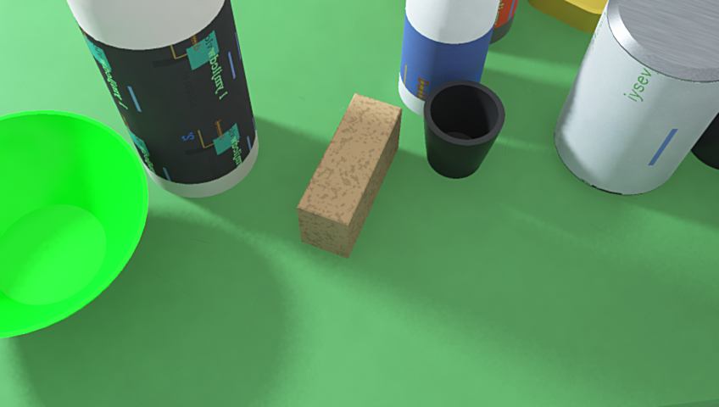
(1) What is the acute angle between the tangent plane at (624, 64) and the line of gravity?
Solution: 0°
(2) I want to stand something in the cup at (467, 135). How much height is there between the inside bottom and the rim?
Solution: 3.8cm
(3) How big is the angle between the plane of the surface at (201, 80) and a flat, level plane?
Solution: 90°
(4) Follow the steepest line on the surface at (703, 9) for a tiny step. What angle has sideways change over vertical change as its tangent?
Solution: 90°
